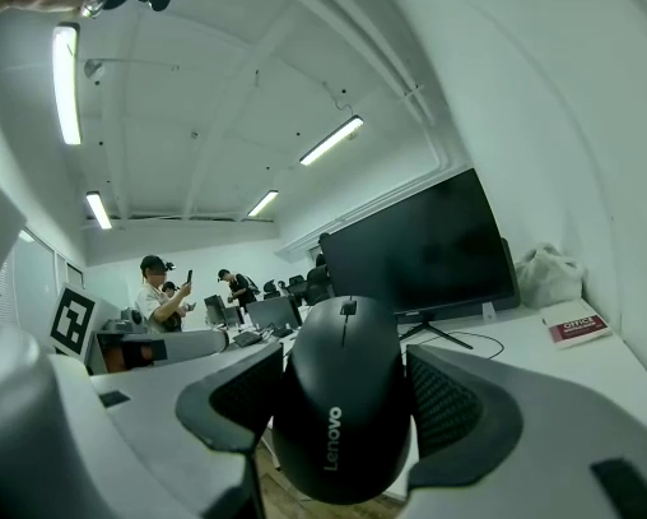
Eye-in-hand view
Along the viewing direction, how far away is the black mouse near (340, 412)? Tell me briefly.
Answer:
Approximately 6 centimetres.
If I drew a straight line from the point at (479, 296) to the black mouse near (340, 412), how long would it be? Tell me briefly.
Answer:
About 55 centimetres apart.
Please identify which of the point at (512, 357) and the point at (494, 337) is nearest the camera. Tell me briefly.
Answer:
Going with the point at (512, 357).
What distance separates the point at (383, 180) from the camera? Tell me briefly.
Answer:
About 319 centimetres from the camera.
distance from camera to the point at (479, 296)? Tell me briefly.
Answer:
Close to 42 centimetres.
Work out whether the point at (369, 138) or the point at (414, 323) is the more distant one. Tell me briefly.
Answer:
The point at (369, 138), I'd say.
